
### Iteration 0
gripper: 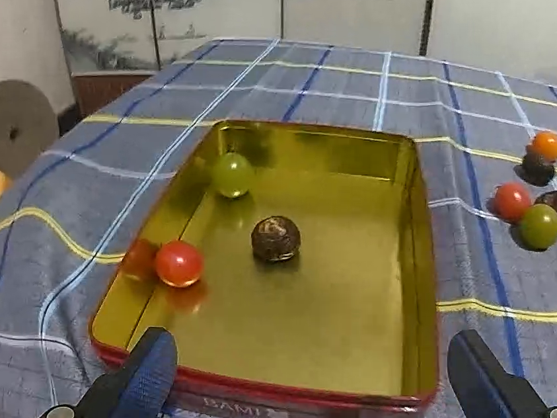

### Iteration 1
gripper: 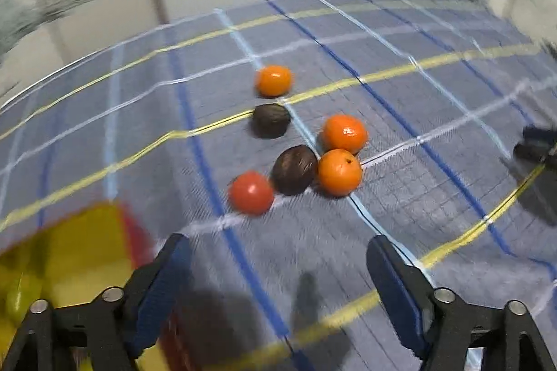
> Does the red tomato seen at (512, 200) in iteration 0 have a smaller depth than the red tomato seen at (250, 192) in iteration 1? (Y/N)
N
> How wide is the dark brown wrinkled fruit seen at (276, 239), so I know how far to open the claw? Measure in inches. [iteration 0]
1.4 inches
